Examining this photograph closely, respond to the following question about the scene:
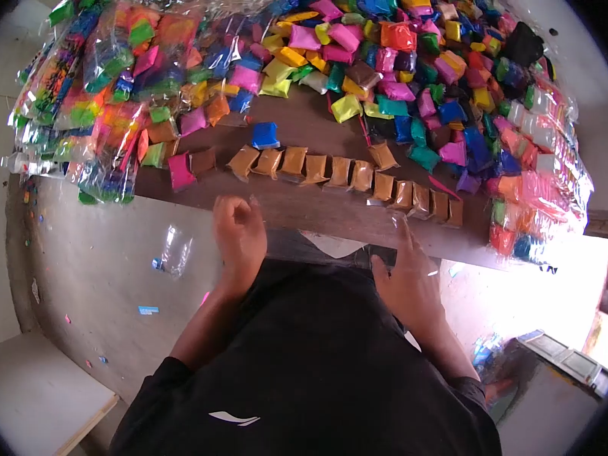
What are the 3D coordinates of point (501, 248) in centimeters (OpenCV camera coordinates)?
(46.1, 4.8, 39.8)

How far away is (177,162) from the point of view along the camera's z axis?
0.41 m

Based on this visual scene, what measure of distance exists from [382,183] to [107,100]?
58.0 centimetres

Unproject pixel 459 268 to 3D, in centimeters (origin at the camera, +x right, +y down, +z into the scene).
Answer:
(92.8, 23.8, 115.4)

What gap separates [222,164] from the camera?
1.426 ft

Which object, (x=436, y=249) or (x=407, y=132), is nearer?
(x=407, y=132)

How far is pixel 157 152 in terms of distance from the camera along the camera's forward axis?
0.40 m

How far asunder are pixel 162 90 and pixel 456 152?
0.59m

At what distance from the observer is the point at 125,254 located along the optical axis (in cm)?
106.2

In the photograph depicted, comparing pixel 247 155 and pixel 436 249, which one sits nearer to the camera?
pixel 247 155

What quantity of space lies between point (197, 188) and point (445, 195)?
50.9 cm

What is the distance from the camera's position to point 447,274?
3.734 ft

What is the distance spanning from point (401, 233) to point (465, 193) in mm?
251

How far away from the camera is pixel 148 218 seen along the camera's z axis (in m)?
1.06

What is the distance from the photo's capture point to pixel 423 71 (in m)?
0.37

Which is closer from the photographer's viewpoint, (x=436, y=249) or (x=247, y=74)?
(x=247, y=74)

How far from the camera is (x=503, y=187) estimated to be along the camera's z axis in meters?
0.38

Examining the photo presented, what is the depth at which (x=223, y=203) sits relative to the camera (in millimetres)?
333

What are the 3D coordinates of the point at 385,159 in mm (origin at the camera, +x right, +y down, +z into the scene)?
(154, -126, 405)

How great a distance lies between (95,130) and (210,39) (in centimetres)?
31.9

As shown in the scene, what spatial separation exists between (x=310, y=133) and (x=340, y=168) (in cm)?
9.1
